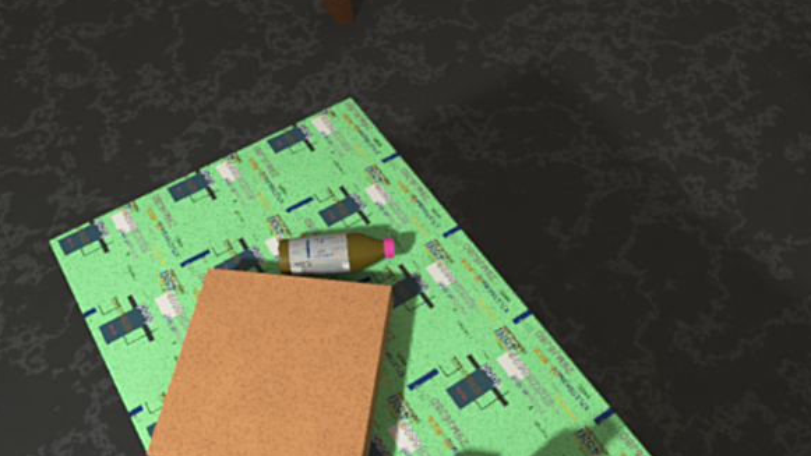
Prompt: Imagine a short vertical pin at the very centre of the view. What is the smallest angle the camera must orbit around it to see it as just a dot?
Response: 34 degrees

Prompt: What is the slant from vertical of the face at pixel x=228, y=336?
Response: 90 degrees

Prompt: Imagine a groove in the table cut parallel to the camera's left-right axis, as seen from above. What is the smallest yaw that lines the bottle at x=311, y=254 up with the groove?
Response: 5 degrees

